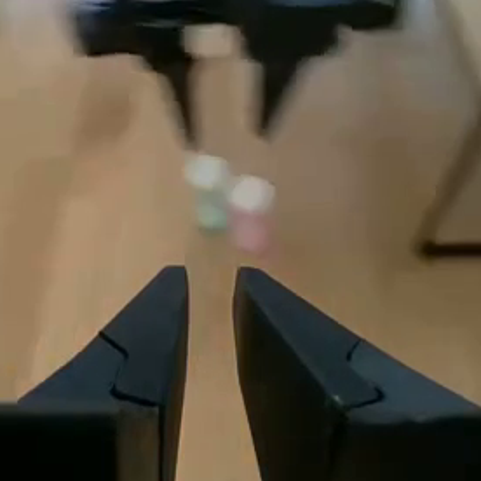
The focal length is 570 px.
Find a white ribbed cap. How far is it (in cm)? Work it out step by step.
Pixel: (251, 194)
Edges: (232, 188), (273, 202)
Apparent size = sqrt((273 - 232)**2 + (202 - 188)**2) = 43 px
Real size ~ 2.8 cm
Distance = focal length * real size / apparent size = 570 * 2.8 / 43 = 37.1 cm
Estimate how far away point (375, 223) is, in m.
0.41
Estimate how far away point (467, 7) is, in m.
0.33
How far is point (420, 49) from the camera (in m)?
0.52
